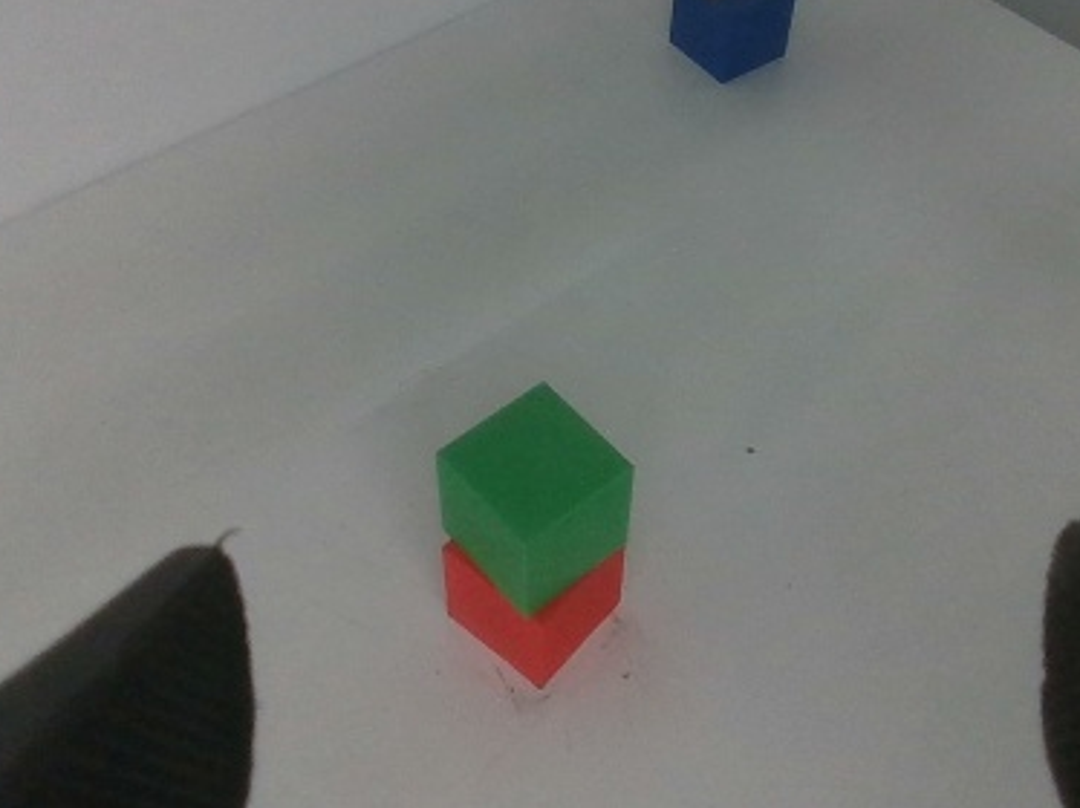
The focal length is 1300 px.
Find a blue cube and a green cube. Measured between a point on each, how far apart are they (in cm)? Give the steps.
Blue cube: pixel (729, 30), depth ≈ 73.5 cm
Green cube: pixel (529, 471), depth ≈ 45.2 cm
Gap in the image plane ≈ 23.1 cm
Depth gap = 73.5 - 45.2 = 28.3 cm
Straight-line distance = √(gap in the image plane² + depth gap²) = √(23.1² + 28.3²) = 36.5 cm
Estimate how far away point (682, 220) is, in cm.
67.1
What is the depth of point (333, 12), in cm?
73.0
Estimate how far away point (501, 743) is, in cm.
49.0
